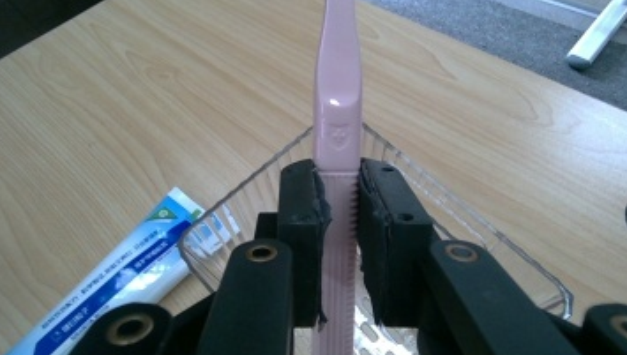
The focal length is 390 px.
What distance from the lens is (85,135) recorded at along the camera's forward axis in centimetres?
32.1

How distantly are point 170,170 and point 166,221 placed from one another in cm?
5.7

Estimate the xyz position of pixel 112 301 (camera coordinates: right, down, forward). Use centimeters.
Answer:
(-11.5, 7.1, 21.7)

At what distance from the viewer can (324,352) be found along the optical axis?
11.2 cm

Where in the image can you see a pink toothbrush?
(339, 90)

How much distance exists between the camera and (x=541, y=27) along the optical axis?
125.5cm

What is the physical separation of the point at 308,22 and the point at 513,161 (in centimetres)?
23.2

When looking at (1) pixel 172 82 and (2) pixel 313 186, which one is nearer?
(2) pixel 313 186

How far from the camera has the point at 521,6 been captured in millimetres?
1319

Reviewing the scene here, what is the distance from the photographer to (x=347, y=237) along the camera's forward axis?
0.331 ft

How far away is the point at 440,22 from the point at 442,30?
4.6 cm

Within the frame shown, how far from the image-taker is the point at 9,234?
0.900 ft

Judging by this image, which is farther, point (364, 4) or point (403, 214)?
point (364, 4)

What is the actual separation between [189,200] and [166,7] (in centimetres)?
25.9

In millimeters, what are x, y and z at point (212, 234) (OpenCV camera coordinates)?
(-41, 23, 157)

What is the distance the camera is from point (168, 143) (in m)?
0.310

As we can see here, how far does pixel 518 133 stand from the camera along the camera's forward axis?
297mm

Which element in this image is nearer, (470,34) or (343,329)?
(343,329)
